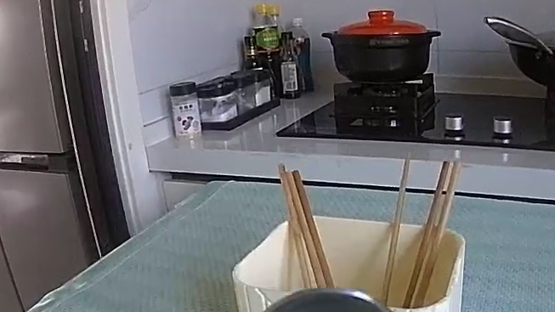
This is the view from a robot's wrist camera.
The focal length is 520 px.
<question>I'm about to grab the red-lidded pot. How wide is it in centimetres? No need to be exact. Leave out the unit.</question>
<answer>20</answer>
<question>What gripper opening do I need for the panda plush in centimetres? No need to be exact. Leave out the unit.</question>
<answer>not in the image</answer>
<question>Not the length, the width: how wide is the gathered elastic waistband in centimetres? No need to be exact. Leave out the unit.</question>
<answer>gathered elastic waistband not visible</answer>
